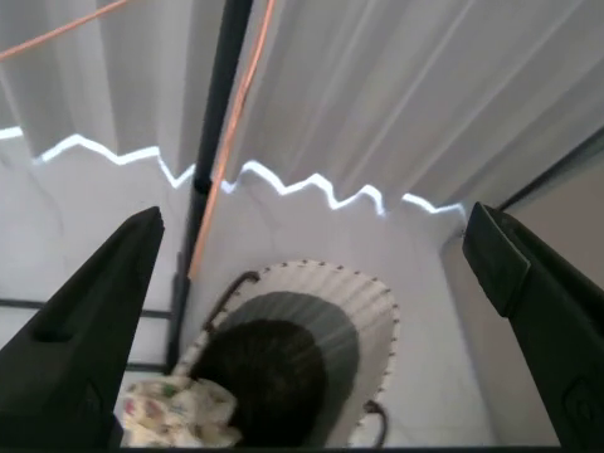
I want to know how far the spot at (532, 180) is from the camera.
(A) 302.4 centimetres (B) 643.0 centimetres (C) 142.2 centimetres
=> C
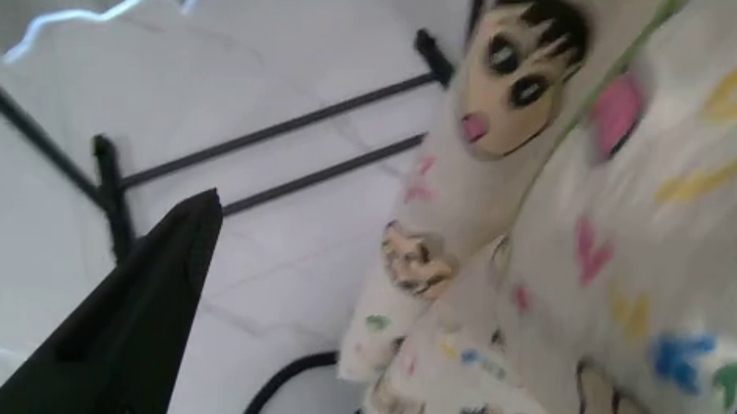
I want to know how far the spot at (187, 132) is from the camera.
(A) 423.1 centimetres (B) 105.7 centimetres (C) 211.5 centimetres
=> B
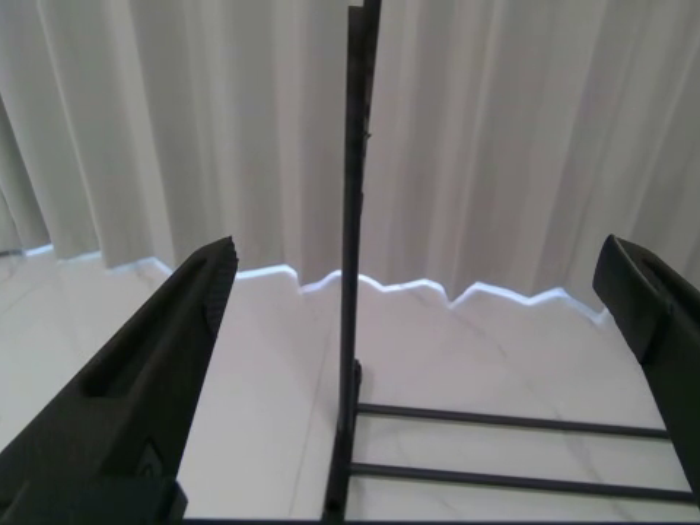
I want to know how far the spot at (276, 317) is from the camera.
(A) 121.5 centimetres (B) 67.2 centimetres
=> A
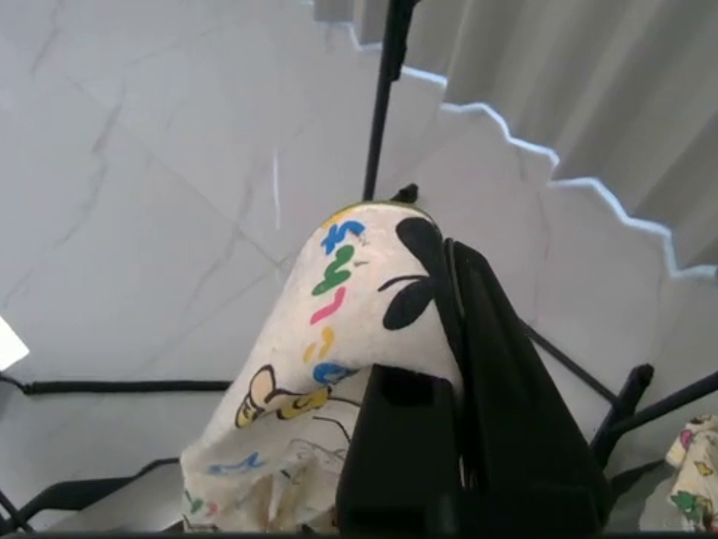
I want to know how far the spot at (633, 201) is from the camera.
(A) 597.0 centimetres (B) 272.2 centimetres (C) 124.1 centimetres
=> C
